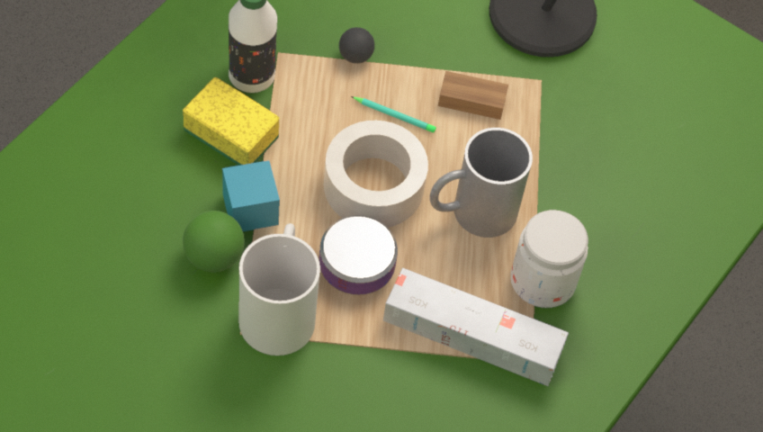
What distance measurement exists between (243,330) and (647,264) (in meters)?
0.46

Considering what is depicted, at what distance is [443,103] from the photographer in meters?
2.04

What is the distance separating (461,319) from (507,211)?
0.14 m

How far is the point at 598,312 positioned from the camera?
1.91 meters

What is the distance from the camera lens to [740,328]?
2.74 m

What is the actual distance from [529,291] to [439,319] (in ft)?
0.36

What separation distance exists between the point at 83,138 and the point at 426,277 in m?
0.43

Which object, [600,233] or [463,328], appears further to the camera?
[600,233]

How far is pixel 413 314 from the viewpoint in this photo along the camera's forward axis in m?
1.85

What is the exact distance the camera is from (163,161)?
1977 millimetres

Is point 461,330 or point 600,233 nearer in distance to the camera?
point 461,330

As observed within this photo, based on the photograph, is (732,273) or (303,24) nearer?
(303,24)

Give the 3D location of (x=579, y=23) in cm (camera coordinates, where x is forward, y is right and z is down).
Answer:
(210.4, 24.0, -23.2)

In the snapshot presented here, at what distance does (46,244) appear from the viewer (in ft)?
6.26

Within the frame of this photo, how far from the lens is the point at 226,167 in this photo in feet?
6.27

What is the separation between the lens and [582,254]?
1839mm

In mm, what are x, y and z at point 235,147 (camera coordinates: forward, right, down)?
(1950, -164, -77)
